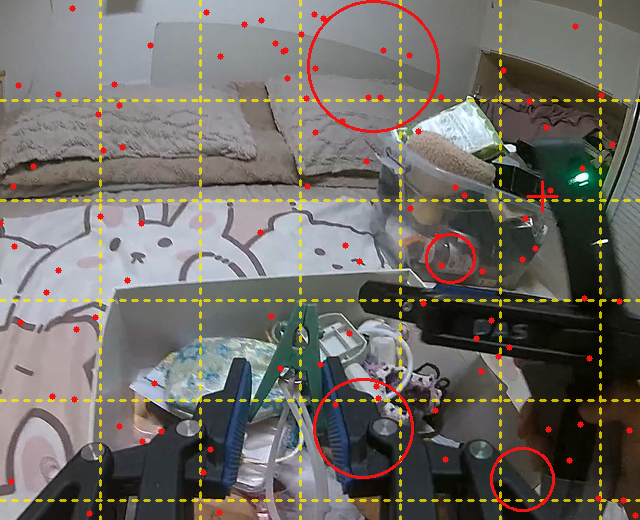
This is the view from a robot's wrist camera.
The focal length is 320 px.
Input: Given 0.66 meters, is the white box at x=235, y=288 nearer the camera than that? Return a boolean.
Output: true
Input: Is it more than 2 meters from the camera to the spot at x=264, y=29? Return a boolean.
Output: false
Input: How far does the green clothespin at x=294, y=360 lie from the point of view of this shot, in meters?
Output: Somewhere near 0.114 meters.
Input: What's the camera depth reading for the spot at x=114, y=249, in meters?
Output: The spot at x=114, y=249 sits about 0.429 meters away.
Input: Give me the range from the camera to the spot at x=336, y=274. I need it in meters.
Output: It's 0.316 meters away.
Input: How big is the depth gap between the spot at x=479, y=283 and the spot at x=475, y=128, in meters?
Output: 0.130 meters more distance.
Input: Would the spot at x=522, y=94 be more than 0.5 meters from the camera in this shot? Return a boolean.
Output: true
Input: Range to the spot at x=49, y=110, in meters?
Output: About 0.485 meters.
